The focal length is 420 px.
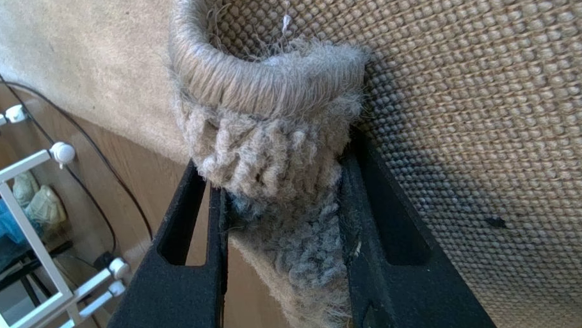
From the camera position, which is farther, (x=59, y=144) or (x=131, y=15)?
(x=59, y=144)

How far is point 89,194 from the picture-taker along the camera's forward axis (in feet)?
3.231

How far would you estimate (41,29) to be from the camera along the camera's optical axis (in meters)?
0.648

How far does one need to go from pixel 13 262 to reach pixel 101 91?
1.191 metres

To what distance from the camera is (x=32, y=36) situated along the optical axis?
700 millimetres

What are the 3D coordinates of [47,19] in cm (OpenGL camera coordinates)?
(-38.0, 22.6, -60.8)

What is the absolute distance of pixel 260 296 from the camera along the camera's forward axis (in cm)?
67.0

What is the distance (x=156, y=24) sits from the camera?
425 mm

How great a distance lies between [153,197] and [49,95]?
32.7 cm

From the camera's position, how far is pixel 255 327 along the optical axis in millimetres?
748

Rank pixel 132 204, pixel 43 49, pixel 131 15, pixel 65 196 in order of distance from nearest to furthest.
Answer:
pixel 131 15, pixel 43 49, pixel 132 204, pixel 65 196

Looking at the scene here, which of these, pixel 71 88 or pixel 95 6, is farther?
pixel 71 88

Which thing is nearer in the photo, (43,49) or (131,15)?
(131,15)

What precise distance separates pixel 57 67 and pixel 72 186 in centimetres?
47.0

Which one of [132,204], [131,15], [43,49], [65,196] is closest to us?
[131,15]

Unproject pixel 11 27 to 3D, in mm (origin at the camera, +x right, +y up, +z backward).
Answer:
(-546, 267, -754)

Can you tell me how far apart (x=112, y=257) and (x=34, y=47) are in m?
0.620

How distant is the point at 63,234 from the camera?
1.383 m

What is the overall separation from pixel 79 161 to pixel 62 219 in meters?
0.517

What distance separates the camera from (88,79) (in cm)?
62.4

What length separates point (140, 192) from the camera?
0.748 metres

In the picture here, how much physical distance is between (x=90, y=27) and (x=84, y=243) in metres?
0.993

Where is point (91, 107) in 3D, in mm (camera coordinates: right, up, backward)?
(-335, 95, -670)
